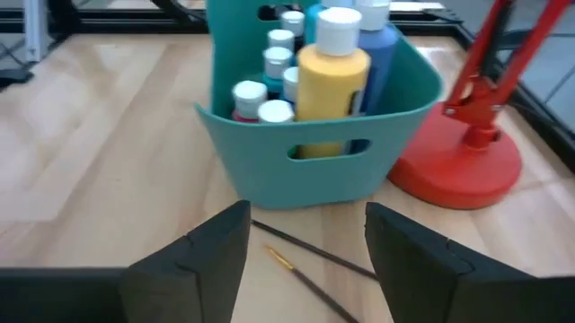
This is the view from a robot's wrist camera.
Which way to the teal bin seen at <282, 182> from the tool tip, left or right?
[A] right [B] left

B

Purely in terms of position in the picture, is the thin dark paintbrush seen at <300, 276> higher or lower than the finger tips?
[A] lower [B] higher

A

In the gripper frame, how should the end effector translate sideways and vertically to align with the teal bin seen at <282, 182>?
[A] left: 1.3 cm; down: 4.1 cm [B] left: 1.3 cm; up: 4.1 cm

A

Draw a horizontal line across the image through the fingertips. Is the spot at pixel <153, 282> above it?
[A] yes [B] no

B

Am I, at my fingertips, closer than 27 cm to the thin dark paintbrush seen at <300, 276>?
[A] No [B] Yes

B

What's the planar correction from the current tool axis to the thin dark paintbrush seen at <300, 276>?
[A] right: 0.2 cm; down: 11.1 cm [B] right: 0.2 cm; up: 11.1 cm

A

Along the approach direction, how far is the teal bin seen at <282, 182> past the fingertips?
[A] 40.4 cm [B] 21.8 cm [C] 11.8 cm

C

